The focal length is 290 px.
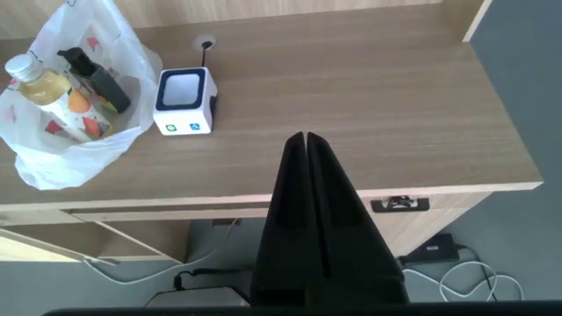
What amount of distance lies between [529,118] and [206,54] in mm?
1433

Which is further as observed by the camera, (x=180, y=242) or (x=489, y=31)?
(x=489, y=31)

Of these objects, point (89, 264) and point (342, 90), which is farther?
point (89, 264)

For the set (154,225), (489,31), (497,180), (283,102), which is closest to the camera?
(497,180)

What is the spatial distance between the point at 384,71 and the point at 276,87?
20.5cm

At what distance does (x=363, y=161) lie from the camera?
0.441m

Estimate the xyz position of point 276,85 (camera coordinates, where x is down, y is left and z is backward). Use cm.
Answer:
(-13.7, 1.0, -54.9)

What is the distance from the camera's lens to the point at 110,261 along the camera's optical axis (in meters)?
1.053

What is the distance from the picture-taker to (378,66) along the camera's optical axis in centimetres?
55.0

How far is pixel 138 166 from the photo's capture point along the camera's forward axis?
0.475m

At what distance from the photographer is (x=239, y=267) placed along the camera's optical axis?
1039 millimetres

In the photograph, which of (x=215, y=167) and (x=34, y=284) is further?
(x=34, y=284)

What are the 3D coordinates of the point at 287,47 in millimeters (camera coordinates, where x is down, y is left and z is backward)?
(-230, -13, -605)

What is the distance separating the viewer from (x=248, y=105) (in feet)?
1.730

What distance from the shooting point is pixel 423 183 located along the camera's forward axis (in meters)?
0.411

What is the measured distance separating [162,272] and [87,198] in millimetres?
718

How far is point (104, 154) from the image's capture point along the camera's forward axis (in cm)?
45.9

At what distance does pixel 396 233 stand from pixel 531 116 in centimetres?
108.5

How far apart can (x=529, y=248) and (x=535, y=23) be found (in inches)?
51.96

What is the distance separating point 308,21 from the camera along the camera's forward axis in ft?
2.125

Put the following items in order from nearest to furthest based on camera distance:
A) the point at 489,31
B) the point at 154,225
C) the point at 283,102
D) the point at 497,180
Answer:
1. the point at 497,180
2. the point at 283,102
3. the point at 154,225
4. the point at 489,31

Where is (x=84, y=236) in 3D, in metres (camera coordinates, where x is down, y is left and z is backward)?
(0.264, 0.654, -0.945)

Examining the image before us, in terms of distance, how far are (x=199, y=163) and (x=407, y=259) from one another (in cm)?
88.8
